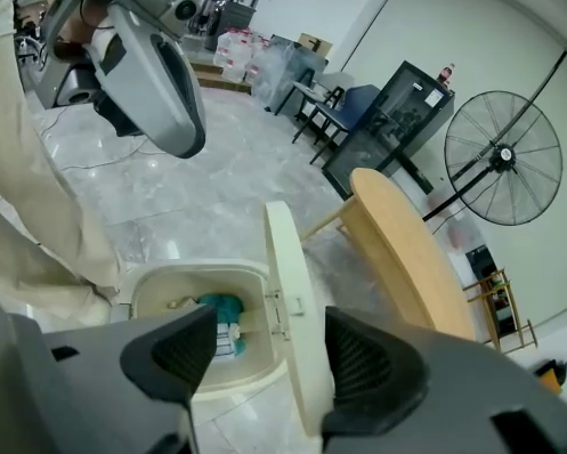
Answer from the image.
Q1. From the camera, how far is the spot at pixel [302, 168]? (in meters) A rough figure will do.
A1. roughly 1.39 meters

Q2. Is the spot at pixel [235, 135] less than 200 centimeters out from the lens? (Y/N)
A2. Y

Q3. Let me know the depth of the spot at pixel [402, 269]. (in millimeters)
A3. roughly 448 millimeters

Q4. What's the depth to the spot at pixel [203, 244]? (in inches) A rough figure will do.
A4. roughly 27 inches

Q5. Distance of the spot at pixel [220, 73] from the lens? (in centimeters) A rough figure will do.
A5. roughly 169 centimeters

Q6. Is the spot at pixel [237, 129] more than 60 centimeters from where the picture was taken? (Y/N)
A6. Y

